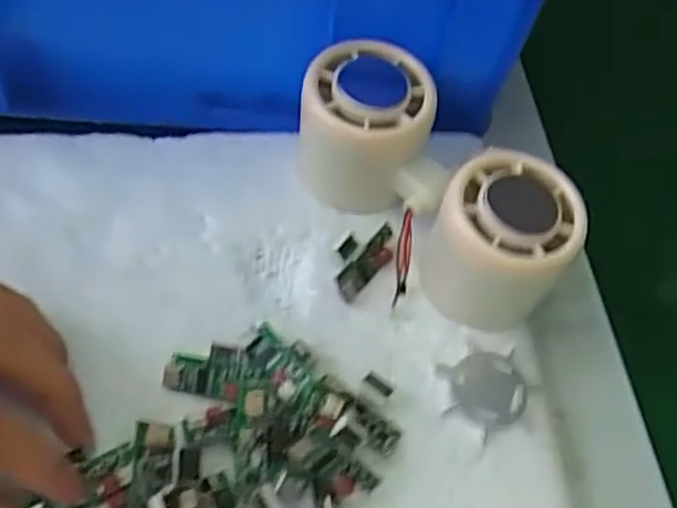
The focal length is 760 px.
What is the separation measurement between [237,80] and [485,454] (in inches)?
7.89

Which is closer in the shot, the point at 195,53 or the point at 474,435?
the point at 474,435

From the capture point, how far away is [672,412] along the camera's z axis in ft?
1.44

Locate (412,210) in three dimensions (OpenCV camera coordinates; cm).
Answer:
(3.1, -1.8, 31.9)

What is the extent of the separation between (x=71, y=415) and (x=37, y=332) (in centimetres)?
3.1

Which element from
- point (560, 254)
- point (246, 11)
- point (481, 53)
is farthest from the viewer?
point (481, 53)

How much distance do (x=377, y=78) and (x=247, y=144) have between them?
0.224ft

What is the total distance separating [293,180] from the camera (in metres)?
0.34

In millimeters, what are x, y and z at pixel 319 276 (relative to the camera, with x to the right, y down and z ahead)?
(-8, 9, 328)

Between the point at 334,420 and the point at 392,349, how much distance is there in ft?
0.16

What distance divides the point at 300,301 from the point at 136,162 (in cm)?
10.0

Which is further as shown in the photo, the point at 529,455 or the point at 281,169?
the point at 281,169

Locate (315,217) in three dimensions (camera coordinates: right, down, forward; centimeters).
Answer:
(-1.0, -1.6, 33.9)

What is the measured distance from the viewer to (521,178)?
291 millimetres

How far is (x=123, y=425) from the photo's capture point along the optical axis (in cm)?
28.7

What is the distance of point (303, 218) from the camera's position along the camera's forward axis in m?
0.34

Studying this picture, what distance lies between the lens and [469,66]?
35.9 cm

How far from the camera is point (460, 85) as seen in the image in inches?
14.67

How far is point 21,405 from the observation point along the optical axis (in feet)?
0.84

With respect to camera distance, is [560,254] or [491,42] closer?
[560,254]

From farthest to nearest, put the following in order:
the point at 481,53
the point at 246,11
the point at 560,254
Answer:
the point at 481,53
the point at 246,11
the point at 560,254

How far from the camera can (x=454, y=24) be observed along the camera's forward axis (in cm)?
32.6

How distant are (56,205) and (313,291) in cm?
11.5
